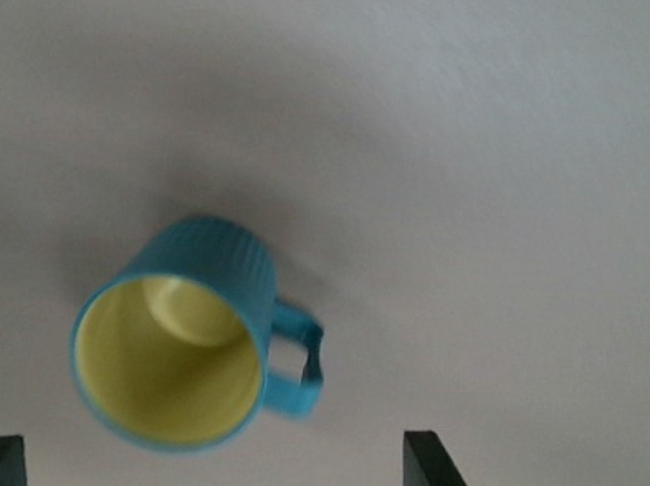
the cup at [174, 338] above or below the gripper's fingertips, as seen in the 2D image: above
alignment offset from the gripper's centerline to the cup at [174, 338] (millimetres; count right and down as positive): -32, 29
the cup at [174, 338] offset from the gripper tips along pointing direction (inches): 7.0
